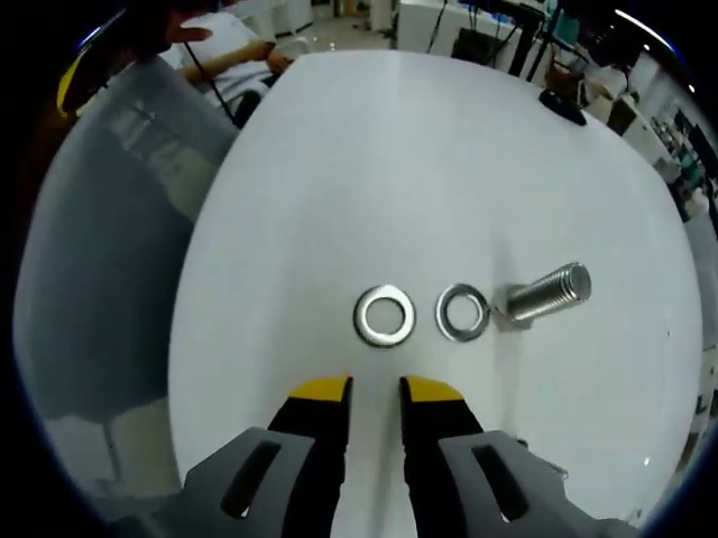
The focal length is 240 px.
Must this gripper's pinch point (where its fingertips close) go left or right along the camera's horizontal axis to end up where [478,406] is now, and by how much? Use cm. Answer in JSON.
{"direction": "right", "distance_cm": 6.3}

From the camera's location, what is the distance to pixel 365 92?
0.216 meters

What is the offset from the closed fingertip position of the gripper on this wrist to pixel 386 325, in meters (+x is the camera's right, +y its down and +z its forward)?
(0.007, -0.032, 0.008)

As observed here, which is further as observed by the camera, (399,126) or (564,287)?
(399,126)

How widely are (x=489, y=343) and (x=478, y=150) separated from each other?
16.7 cm

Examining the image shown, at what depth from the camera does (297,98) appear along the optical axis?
21.8 cm

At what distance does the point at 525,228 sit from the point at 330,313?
15.7cm

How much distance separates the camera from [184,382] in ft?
0.393

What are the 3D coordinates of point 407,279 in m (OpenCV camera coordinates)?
(0.025, 0.004, 0.142)

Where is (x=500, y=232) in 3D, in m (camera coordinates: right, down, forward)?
(0.097, -0.030, 0.152)

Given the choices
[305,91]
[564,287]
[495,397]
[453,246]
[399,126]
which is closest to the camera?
[564,287]

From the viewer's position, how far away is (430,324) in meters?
0.133

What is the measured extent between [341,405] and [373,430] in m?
0.048

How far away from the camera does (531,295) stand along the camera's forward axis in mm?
102

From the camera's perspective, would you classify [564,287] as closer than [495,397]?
Yes

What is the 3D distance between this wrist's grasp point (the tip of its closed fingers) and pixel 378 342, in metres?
0.023

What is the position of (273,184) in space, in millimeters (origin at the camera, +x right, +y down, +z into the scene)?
(-75, -71, 171)

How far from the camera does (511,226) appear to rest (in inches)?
6.07

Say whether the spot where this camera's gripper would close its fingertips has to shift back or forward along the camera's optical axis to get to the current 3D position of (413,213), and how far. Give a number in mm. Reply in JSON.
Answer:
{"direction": "forward", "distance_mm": 32}

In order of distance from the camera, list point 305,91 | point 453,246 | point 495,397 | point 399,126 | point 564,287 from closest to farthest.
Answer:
point 564,287 → point 495,397 → point 453,246 → point 399,126 → point 305,91

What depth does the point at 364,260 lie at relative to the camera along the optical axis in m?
0.147

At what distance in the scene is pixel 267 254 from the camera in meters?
0.150

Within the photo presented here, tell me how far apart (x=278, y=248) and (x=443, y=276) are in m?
0.109

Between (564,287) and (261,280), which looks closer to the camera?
(564,287)

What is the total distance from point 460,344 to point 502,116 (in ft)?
0.882

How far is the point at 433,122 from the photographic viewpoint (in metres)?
0.194

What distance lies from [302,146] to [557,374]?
275 millimetres
